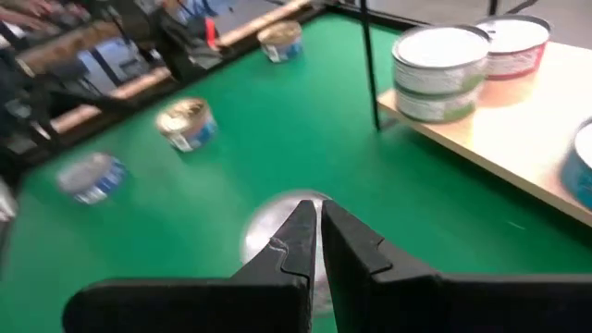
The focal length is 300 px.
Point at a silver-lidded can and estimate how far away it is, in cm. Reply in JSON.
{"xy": [186, 123], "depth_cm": 44.5}
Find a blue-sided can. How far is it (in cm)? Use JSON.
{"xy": [89, 179], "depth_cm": 43.1}
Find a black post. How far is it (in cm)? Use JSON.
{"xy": [364, 18], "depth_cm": 28.9}
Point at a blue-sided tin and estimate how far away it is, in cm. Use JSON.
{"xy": [576, 171], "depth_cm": 20.8}
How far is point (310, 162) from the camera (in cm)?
37.9
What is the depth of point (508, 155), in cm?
25.3
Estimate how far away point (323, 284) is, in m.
0.214
